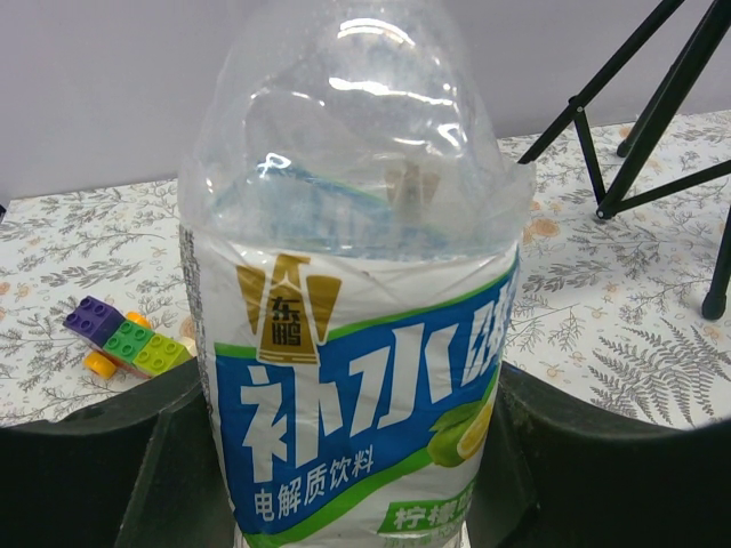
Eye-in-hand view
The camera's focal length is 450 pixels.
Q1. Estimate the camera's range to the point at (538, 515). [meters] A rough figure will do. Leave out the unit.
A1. 0.07

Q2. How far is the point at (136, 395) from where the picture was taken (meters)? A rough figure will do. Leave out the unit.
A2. 0.09

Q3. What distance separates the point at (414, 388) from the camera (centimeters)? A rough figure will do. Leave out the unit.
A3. 7

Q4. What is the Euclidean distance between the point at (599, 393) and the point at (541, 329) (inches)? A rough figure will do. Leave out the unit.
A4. 3

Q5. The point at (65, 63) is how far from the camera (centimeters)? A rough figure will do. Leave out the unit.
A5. 46

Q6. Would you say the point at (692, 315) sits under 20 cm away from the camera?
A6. no

